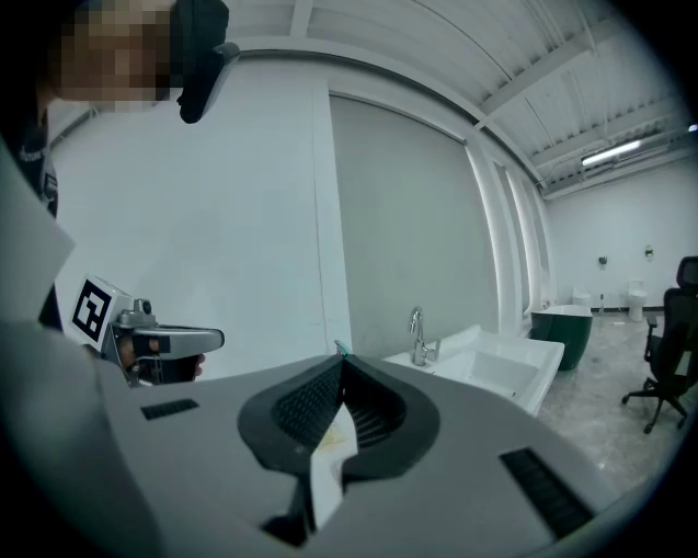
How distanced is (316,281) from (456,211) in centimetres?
120.4

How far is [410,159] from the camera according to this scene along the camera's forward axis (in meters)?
0.987

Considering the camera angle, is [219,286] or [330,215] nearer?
[219,286]

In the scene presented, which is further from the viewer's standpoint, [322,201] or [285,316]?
[322,201]

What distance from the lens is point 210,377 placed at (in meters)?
0.434

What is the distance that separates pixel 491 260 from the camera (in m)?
1.232

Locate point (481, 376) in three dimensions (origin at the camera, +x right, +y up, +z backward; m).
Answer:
(0.586, -0.434, -0.560)

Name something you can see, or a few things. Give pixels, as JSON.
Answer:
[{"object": "faucet", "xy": [415, 337]}]

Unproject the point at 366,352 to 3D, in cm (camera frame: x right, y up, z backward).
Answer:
(9.1, -38.0, -81.7)

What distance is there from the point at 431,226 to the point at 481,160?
118.2 cm

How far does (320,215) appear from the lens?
0.591 metres

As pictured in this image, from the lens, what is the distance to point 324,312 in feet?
1.890

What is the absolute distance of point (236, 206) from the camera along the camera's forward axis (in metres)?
0.498

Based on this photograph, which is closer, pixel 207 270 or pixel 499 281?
pixel 207 270

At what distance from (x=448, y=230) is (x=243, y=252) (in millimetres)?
1220

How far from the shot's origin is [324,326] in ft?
1.883

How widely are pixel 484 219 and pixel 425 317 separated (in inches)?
45.56

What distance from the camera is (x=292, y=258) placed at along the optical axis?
55.4cm
